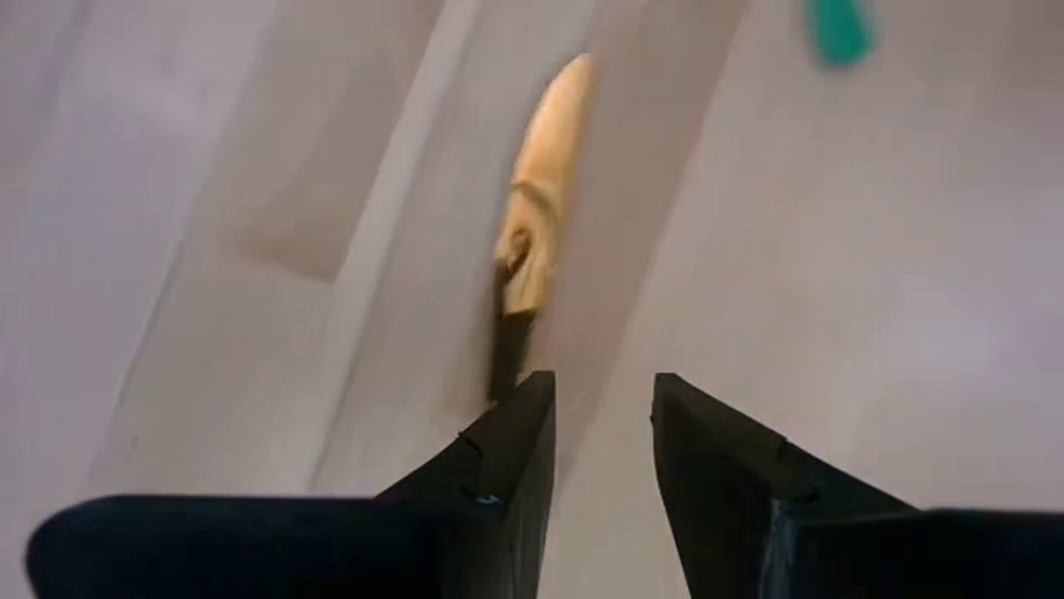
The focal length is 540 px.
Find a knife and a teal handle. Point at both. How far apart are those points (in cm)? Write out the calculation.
Knife: at (541, 182), depth ≈ 18.2 cm
Teal handle: at (840, 25), depth ≈ 19.3 cm
Gap across the image ≈ 12.4 cm
Depth gap = 19.3 - 18.2 = 1.1 cm
Distance = √(gap across the image² + depth gap²) = √(12.4² + 1.1²) = 12.4 cm
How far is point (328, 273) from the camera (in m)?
0.175
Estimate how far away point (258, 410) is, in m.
0.174
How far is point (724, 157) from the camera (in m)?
0.190
